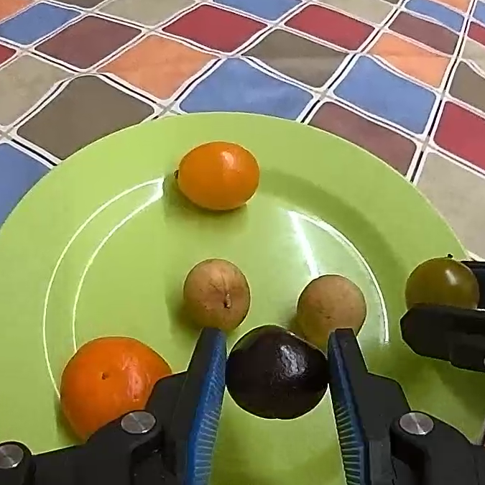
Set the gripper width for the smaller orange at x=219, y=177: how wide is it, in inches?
Around 1.5 inches.
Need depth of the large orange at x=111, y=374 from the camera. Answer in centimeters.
Around 12.6 centimeters.
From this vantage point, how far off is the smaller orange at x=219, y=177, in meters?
Around 0.195 meters.
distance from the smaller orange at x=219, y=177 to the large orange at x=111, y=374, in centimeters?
Around 10.1 centimeters.
